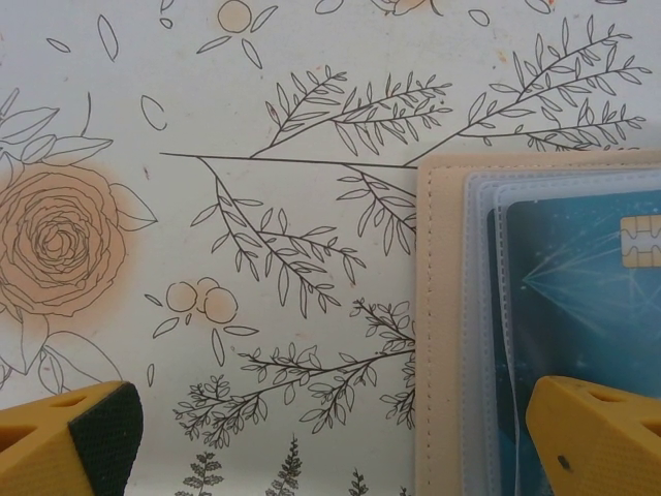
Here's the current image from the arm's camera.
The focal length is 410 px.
what depth is the spot at pixel (643, 372) at
Measure in centimeters. 9.3 centimetres
please estimate depth for the spot at pixel (616, 426)
Measure in centimeters. 6.7 centimetres
What's the z-distance of the spot at pixel (187, 114) from the camera? Measure in centimeters. 10.9 centimetres
the depth at the spot at pixel (266, 337)? Measure in centimeters. 10.6 centimetres
Report the depth value at the spot at pixel (370, 214). Measure in centimeters. 10.6 centimetres
